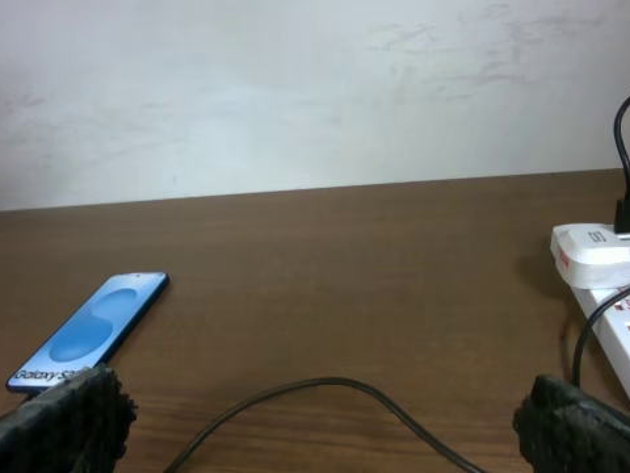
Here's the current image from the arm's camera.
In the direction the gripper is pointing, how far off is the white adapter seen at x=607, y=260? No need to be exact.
21 cm
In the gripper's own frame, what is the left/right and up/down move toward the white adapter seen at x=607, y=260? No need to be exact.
Right 21 cm; down 8 cm
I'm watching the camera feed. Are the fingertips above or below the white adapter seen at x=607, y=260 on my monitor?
Below
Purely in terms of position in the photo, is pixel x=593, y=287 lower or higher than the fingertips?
Higher
